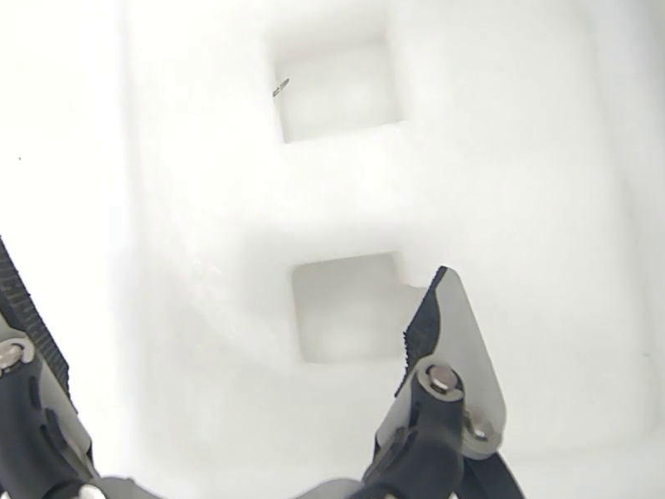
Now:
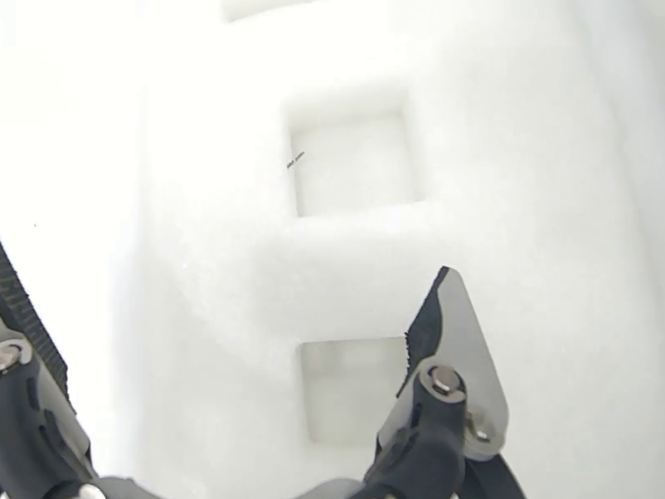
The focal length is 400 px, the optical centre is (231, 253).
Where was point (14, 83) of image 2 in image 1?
[4, 25]
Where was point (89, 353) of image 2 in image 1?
[82, 281]
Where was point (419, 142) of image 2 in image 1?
[397, 63]
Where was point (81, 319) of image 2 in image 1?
[74, 249]
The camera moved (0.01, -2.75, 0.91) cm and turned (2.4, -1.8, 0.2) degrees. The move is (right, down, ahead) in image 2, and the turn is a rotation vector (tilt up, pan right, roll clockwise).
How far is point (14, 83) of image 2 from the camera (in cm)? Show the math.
Match in image 1: (4, 25)
Lens distortion: too large to triangulate
Depth ≈ 25.6 cm
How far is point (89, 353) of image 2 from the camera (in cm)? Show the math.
Match in image 1: (82, 281)
Lens distortion: small
Corrected for the turn = (82, 281) rotated by (-2.4, 1.8, -0.2) degrees = (96, 298)
Parallax in y = 298 - 353 = -55 px
Pixels from centre = 298 - 253 = 45 px
Depth = (focal length · move down - pixels from centre · move ahead) / parallax = (400 · (-2.75) - 45 · 0.91) / (-55) = (-1100 - 40.95) / (-55) = -1140.95 / (-55) = 20.7 cm
